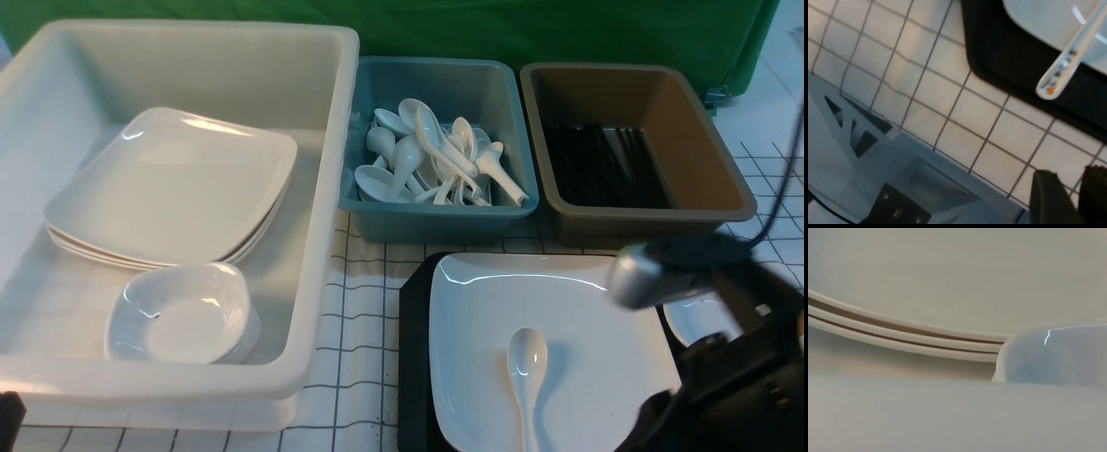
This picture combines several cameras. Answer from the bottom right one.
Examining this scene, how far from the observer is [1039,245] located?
43.0 cm

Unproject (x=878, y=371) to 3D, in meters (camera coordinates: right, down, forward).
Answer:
(-0.040, 0.016, 0.341)

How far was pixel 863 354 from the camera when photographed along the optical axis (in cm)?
35.1

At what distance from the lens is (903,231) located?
0.43 metres

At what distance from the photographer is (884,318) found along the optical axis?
1.029 ft

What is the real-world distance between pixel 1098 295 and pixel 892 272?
0.394ft

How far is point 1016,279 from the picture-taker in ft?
1.30

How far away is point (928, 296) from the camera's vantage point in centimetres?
37.5

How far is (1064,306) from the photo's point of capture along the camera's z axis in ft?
1.24

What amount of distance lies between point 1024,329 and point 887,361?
0.07 m

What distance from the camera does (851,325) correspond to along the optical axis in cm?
31.9

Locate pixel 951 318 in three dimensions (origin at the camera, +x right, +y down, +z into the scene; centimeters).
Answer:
(-0.3, -1.1, 36.0)

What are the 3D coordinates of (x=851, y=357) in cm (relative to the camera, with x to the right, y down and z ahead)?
(-5.7, 0.9, 35.5)

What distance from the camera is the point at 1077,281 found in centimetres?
40.0
